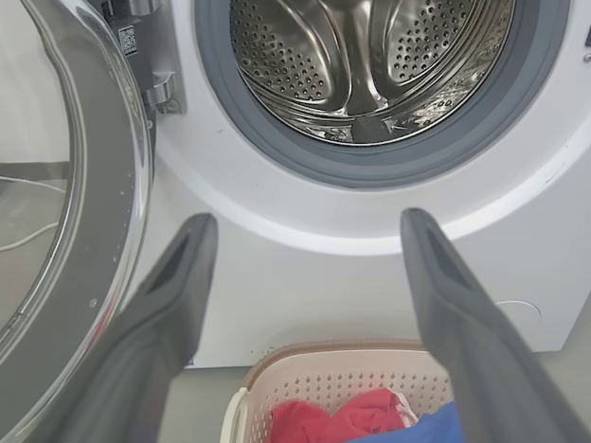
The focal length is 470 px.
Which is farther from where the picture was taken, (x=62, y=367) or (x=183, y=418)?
(x=183, y=418)

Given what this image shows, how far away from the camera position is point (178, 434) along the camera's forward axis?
2.056ft

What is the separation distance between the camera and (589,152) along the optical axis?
45.7 centimetres

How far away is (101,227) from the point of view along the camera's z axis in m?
0.33

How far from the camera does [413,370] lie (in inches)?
21.75

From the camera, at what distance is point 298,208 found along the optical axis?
0.52 meters

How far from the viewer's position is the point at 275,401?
556mm

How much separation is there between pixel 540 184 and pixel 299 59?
1.532 ft

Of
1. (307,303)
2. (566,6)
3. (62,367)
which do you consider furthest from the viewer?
(307,303)

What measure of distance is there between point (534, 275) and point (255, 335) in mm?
365

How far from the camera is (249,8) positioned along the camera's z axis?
2.414 feet

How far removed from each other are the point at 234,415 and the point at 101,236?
235 millimetres

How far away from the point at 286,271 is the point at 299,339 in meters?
0.12

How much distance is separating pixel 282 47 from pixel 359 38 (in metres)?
0.13

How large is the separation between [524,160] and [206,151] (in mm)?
339

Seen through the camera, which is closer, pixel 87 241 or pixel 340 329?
pixel 87 241

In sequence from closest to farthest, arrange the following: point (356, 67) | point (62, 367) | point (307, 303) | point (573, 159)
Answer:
point (62, 367)
point (573, 159)
point (307, 303)
point (356, 67)

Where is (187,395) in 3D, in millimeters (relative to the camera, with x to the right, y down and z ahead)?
(-150, 241, 670)

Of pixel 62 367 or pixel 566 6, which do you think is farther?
pixel 566 6

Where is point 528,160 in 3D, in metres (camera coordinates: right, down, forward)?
(0.252, -0.066, 0.484)

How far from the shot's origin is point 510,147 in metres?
0.48

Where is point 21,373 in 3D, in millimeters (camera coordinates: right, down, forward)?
(-175, 97, 312)

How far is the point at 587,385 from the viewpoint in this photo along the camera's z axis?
0.65 m
